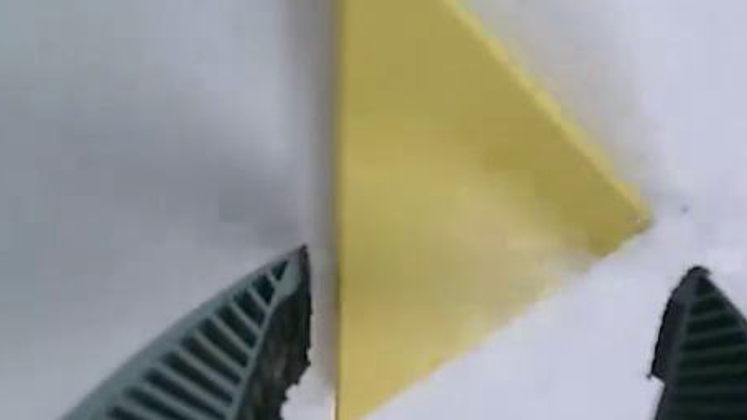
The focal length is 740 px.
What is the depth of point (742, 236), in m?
0.129
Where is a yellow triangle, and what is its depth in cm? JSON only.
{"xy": [441, 177], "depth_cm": 12.1}
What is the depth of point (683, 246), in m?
0.131
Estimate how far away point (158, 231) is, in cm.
12.9
